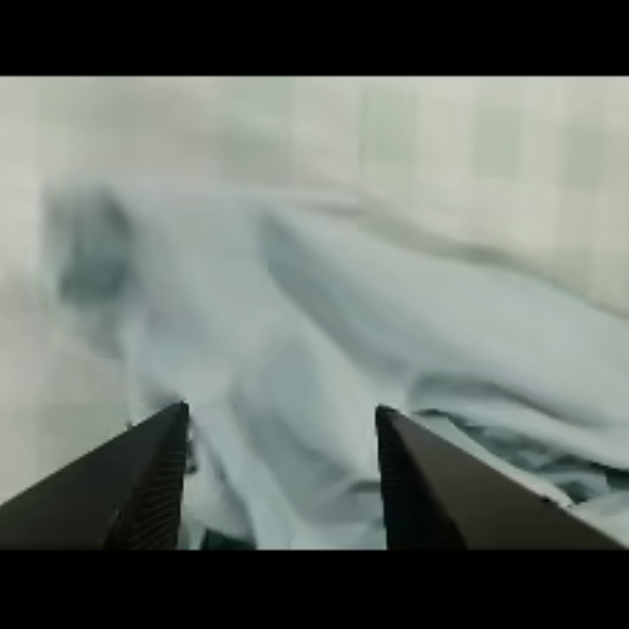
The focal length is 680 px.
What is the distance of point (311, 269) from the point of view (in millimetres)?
339

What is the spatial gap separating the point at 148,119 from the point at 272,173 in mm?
63

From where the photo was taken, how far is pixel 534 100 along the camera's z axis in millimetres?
410

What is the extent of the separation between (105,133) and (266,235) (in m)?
0.086

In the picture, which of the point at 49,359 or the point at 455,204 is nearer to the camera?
the point at 49,359

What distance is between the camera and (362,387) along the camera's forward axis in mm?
364

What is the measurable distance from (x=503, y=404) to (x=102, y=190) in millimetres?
273

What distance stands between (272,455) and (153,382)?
2.98 inches

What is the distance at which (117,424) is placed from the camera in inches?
11.59

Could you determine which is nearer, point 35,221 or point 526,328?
point 35,221

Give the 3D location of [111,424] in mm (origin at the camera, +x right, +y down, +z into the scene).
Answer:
(-89, 48, 293)

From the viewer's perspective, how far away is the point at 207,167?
305 millimetres

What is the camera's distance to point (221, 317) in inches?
12.44

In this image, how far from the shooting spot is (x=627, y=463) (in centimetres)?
47.3

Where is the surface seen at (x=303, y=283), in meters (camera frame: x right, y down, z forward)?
(-0.006, -0.015, 0.338)

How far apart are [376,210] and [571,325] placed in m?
0.176

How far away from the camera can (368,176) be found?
1.155 ft

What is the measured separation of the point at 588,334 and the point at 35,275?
13.90 inches

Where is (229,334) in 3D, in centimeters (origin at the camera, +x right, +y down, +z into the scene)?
(-4.0, 0.9, 31.9)

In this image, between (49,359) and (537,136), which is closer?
(49,359)

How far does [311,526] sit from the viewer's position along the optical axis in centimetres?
35.7
